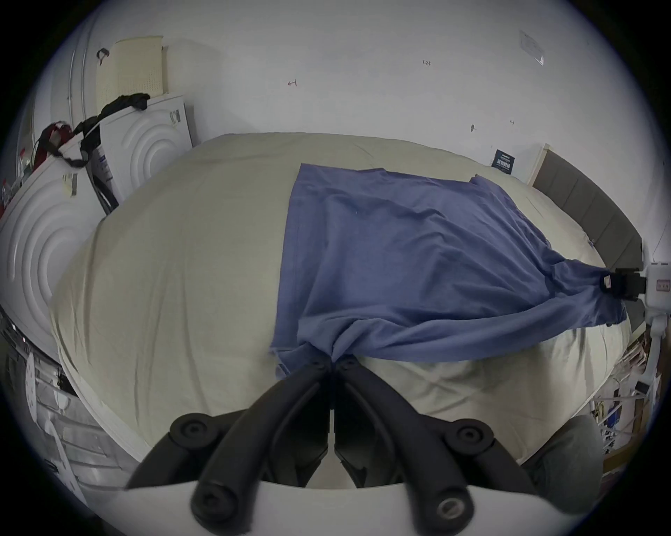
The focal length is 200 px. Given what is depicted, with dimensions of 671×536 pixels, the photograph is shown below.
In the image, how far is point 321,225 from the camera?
0.28 m

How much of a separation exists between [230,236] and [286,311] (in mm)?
161

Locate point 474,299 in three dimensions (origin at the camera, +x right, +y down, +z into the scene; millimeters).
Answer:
(168, 38, 201)

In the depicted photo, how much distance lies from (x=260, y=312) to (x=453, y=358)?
0.629 ft

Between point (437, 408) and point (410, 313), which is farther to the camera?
point (410, 313)

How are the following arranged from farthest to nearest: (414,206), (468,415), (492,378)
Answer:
(414,206)
(492,378)
(468,415)

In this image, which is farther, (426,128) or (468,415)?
(426,128)

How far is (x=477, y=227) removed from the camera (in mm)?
329

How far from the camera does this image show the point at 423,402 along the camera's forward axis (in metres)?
0.14

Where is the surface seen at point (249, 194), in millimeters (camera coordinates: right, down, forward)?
(-171, -148, 352)

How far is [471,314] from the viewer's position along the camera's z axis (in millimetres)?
184

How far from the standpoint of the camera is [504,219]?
0.35 m

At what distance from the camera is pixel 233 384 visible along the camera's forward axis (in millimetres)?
147

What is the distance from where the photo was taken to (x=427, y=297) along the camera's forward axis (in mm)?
207

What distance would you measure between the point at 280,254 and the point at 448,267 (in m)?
0.23

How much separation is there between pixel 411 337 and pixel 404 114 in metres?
1.08

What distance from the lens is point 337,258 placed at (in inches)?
9.43

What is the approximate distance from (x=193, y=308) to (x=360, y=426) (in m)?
0.22

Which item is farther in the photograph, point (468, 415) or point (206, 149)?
point (206, 149)

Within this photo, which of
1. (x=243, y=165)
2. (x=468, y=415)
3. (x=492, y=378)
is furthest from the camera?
(x=243, y=165)

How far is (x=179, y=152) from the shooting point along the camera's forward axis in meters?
0.70

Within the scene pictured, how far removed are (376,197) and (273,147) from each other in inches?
18.75

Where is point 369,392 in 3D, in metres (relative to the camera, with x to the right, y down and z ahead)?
(0.013, 0.049, 0.068)
